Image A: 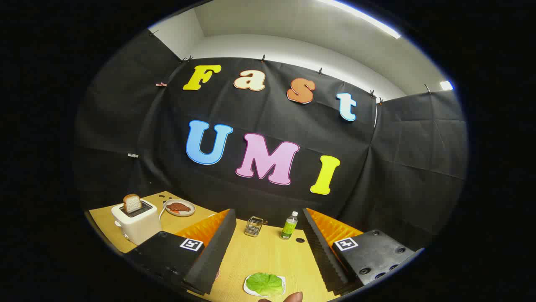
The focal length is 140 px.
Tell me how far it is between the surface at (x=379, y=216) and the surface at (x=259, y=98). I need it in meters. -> Approx. 1.259 meters
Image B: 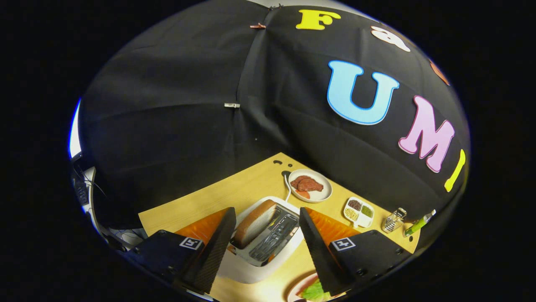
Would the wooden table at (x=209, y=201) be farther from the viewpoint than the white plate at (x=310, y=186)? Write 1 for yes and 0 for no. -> 0
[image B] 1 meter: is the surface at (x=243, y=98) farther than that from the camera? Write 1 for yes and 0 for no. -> 0
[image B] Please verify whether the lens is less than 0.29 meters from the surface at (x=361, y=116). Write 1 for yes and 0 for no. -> 0
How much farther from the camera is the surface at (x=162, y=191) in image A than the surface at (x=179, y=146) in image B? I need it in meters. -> 0.179 meters
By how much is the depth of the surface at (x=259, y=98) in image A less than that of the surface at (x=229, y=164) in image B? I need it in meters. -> 0.138 meters
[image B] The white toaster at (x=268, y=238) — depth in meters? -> Approx. 0.186 meters
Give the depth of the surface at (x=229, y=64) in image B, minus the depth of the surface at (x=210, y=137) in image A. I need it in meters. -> -0.227 meters
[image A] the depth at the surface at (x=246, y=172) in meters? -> Approx. 0.824 meters
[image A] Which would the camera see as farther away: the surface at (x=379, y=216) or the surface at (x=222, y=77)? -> The surface at (x=222, y=77)
